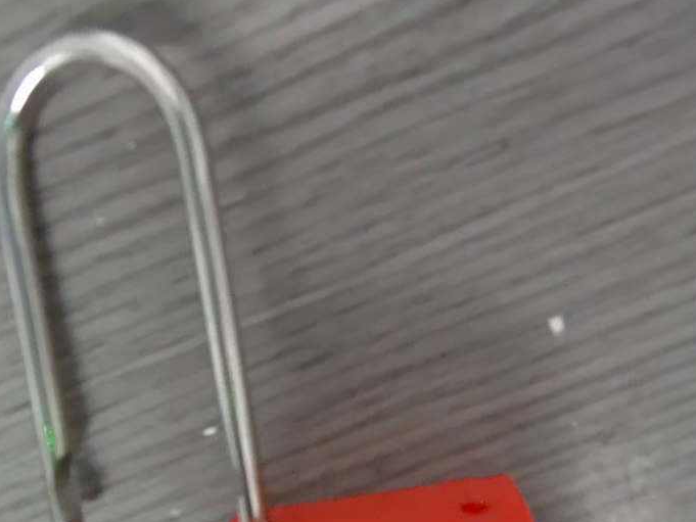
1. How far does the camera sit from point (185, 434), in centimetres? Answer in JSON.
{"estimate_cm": 9.2}
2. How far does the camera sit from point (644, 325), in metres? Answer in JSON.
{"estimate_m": 0.087}
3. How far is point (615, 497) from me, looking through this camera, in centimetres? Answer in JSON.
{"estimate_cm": 8.9}
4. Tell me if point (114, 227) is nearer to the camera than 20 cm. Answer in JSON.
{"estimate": true}
